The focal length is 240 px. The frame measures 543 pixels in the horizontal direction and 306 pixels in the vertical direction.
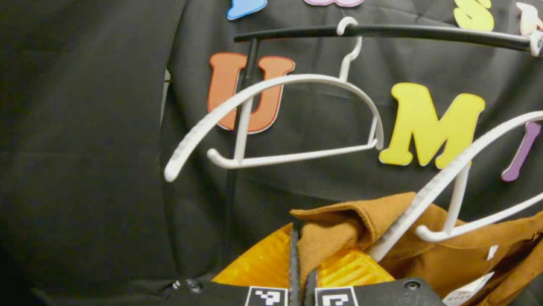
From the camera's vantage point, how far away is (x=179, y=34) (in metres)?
0.749

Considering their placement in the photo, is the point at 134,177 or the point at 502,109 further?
the point at 134,177

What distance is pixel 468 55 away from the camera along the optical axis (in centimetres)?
50.0

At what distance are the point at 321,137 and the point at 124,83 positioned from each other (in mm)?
673

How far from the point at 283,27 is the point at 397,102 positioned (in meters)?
0.450

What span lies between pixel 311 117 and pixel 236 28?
440 millimetres

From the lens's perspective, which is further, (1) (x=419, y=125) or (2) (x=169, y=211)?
(2) (x=169, y=211)

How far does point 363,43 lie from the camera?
0.612m

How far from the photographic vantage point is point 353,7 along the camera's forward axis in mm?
598

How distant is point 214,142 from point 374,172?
1.722ft

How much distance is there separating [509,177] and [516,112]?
0.844ft

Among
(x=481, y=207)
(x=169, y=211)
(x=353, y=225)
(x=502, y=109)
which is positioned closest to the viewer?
(x=353, y=225)

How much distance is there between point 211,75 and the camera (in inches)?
30.70

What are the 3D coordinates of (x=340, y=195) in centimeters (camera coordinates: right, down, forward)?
(20.5, 15.2, 71.4)

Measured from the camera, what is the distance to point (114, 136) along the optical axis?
2.250 feet

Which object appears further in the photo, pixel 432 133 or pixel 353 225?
pixel 432 133

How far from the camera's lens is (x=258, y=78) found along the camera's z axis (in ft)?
2.274

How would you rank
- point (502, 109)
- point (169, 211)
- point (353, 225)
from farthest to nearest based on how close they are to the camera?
point (169, 211) > point (502, 109) > point (353, 225)

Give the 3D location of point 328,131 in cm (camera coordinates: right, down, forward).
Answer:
(16.1, -6.8, 67.4)

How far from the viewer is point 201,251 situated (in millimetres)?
946

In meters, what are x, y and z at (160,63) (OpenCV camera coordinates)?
(-0.414, -0.341, 0.743)

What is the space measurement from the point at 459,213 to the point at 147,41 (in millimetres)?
1261

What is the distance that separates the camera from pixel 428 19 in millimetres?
528
